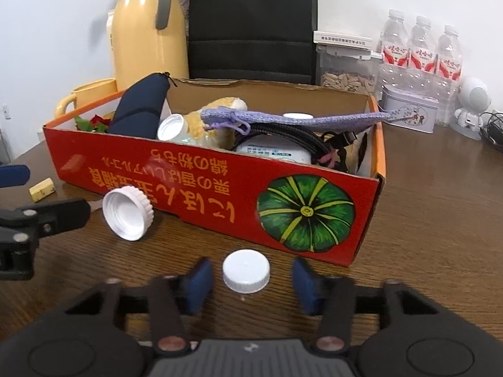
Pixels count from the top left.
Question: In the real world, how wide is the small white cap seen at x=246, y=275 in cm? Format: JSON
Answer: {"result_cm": 2.9}

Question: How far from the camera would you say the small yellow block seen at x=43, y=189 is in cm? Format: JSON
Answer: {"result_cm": 23.8}

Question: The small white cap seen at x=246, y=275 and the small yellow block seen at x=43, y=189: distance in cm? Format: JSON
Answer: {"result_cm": 25.3}

